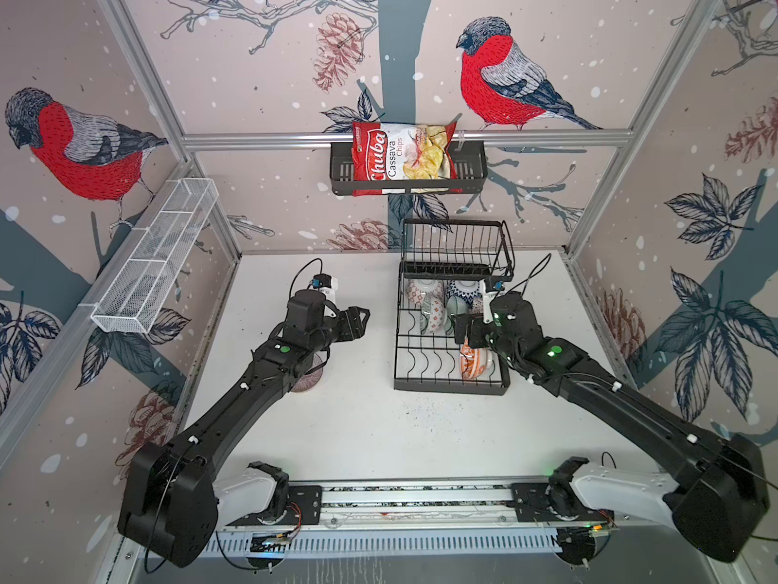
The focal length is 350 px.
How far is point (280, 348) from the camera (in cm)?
60.0
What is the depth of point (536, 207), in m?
1.149
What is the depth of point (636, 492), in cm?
52.3
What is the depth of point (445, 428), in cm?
85.6
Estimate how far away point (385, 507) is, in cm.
75.7
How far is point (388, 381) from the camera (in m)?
0.928
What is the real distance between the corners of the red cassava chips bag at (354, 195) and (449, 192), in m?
0.245
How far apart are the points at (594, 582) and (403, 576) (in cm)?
37.2
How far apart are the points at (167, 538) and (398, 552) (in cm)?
47.7
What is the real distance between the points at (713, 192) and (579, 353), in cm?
48.9
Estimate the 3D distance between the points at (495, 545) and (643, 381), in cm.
58.6
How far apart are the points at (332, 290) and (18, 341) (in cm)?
50.5
